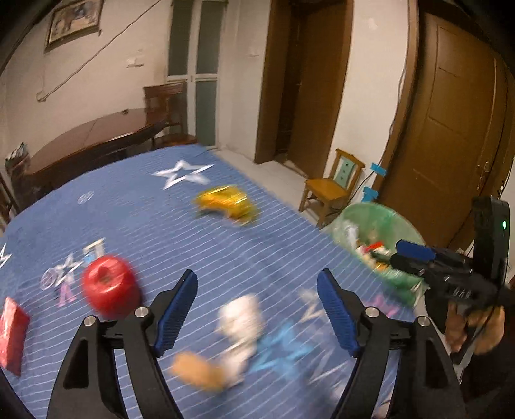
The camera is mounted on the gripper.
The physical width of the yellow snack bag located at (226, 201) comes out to 6 centimeters.
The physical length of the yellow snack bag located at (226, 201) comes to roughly 11 centimeters.
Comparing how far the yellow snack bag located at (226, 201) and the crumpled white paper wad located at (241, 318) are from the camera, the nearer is the crumpled white paper wad.
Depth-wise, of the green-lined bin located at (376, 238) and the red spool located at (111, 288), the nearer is the red spool.
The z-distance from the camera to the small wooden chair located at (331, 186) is 138 centimeters.
